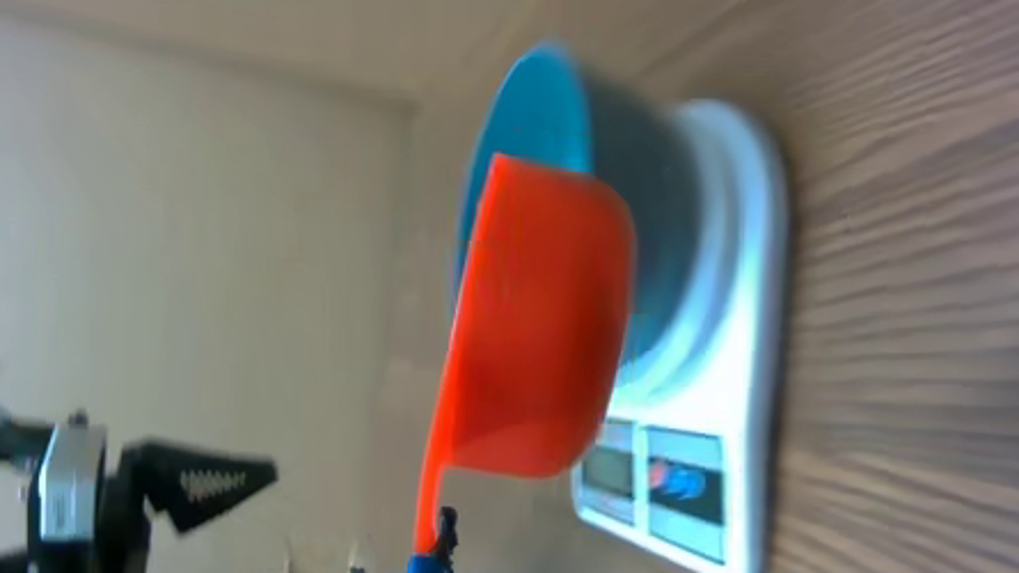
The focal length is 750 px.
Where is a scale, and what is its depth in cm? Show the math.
Location: (669, 477)
Edge pixels: (664, 555), (701, 102)
Apparent size = √((701 − 664)² + (555 − 102)²) = 455 px
Physical size ≈ 21.3 cm
Distance from the camera = focal length × physical size / apparent size = 750 × 21.3 / 455 = 35.1 cm
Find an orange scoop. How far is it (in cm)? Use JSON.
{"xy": [543, 312], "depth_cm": 12.5}
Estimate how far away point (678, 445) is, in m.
0.345
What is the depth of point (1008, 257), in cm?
22.6
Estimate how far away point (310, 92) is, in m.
1.080
